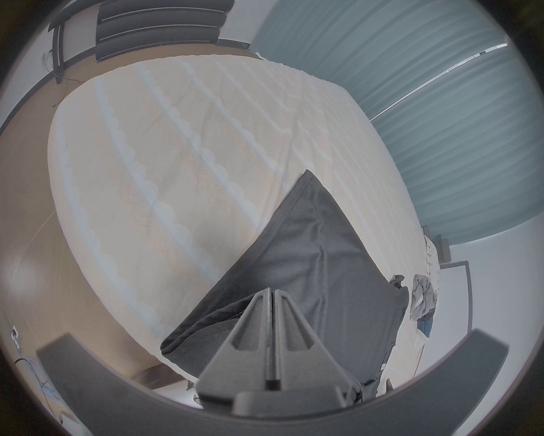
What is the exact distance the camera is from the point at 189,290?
0.119m

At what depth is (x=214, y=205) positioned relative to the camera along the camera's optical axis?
15.2 centimetres

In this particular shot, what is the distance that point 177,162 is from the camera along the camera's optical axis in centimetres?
14.0

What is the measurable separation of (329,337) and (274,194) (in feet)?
0.765

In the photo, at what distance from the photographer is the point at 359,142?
474 mm

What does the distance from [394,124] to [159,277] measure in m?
1.663

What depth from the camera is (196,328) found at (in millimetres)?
104

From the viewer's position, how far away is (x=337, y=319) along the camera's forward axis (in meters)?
0.195

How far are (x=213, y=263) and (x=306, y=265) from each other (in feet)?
0.377

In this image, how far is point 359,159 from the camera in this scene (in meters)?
0.409

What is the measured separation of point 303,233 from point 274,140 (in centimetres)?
15.8

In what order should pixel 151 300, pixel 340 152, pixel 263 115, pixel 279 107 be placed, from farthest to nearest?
pixel 340 152, pixel 279 107, pixel 263 115, pixel 151 300

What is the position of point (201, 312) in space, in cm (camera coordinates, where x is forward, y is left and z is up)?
(11.6, 6.7, -8.8)

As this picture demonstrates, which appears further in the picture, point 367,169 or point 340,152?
point 367,169

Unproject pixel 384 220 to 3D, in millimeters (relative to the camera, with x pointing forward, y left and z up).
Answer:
(398, -362, -7)

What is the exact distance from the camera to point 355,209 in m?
0.302

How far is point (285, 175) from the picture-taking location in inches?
8.39

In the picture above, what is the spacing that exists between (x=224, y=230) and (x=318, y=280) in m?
0.142

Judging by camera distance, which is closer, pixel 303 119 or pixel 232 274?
pixel 232 274

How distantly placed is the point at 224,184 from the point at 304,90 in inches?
17.35

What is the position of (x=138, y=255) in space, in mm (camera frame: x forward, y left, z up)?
(103, 121, -33)

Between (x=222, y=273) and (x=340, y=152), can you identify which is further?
(x=340, y=152)

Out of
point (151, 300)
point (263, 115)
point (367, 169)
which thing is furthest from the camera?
point (367, 169)
